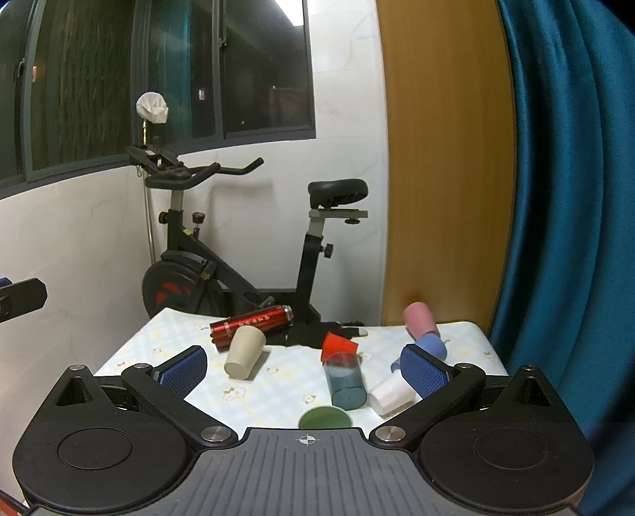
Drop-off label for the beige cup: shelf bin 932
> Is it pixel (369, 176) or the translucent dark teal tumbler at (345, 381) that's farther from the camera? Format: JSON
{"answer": "pixel (369, 176)"}
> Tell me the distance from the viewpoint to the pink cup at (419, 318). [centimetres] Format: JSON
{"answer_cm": 62.7}
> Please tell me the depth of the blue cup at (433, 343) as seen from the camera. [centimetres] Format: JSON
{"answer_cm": 51.3}
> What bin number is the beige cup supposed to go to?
Bin 932
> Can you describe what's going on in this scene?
A table with a pale checked cloth holds a scatter of colourful cups and a red metallic cylinder, with a black gripper in the foreground. Behind it are an exercise bike, a white wall with dark-framed windows, a wooden panel and a teal curtain.
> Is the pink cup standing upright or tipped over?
Tipped over
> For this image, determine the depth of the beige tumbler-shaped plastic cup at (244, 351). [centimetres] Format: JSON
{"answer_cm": 56.1}
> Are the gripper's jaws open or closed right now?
Open
